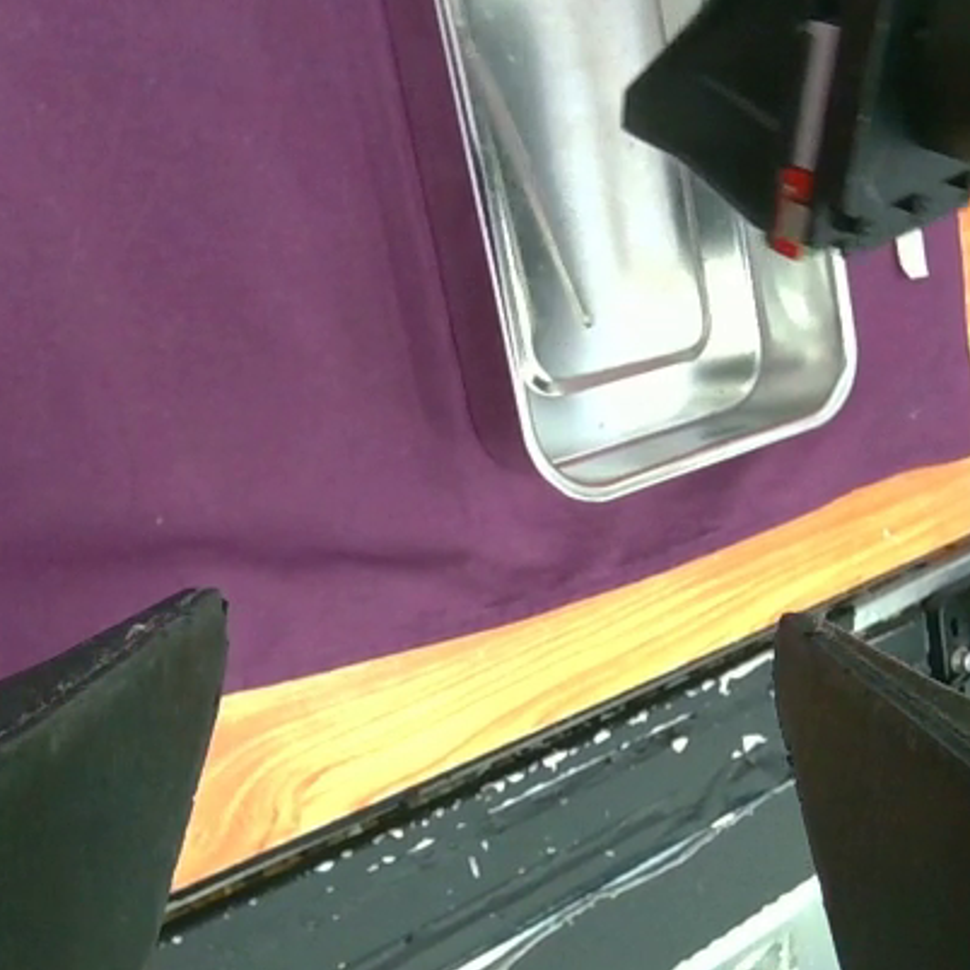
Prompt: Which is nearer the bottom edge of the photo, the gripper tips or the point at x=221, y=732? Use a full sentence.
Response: The point at x=221, y=732 is closer to the bottom edge than the gripper tips.

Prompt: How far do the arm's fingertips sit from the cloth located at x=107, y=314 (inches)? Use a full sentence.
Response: From the end effector fingertips to the cloth located at x=107, y=314 it is 7.1 inches.

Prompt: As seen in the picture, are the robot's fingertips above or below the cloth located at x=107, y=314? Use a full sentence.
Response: The robot's fingertips appear below the cloth located at x=107, y=314 in the picture.

